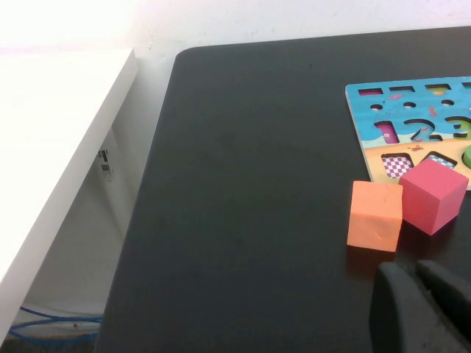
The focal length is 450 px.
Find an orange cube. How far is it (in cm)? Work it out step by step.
Position in the image: (377, 201)
Edges: (372, 248), (379, 183)
Apparent span = √((379 − 372)² + (248 − 183)²) = 65 px
Actual span ≈ 4.7 cm
Depth = focal length × actual span / apparent span = 450 × 4.7 / 65 = 32.5 cm
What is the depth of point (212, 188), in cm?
38.5
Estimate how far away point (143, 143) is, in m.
0.718
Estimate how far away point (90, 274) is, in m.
0.861
